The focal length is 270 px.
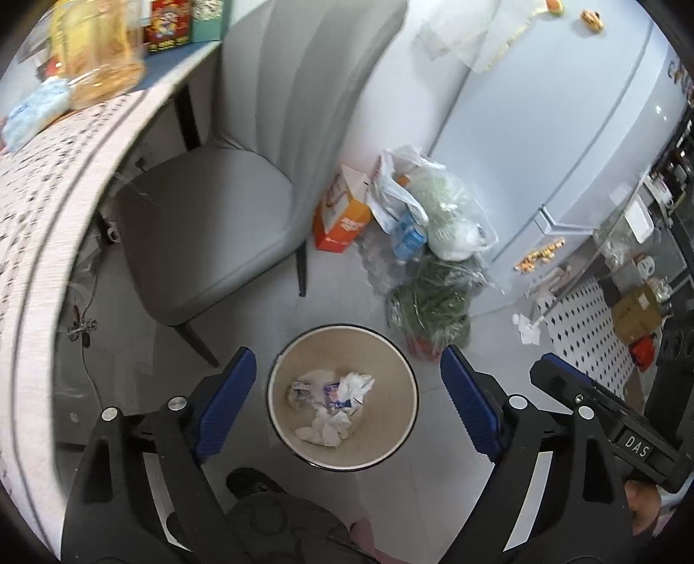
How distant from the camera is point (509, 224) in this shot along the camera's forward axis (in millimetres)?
635

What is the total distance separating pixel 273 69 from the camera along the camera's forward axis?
436 mm

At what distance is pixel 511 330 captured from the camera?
3.492ft

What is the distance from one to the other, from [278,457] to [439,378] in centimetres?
60.4

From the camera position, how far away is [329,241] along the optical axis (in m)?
0.976

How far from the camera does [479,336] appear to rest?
39.57 inches

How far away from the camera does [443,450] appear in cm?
74.9

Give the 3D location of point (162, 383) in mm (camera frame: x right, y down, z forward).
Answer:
(-581, 332, 653)

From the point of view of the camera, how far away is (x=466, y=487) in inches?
26.88

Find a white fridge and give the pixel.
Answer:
[555,130]

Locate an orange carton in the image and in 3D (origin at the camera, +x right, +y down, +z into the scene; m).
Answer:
(343, 217), at (-0.009, -0.204, 0.871)

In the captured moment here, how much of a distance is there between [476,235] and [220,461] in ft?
3.216

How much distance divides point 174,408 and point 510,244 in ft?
2.587

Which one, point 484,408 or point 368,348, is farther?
point 368,348

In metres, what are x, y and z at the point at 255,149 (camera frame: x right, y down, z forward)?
(-0.233, -0.334, 0.602)

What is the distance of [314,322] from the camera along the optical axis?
0.881 metres

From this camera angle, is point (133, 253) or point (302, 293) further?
point (302, 293)

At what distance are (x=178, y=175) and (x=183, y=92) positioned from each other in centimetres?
22.5

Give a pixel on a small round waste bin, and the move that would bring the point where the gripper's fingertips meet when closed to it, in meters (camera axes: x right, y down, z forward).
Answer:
(343,399), offset (-0.006, 0.241, 0.437)

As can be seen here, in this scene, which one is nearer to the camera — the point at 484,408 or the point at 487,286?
the point at 484,408

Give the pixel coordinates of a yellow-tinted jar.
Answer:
(98, 48)

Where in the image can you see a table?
(52, 182)
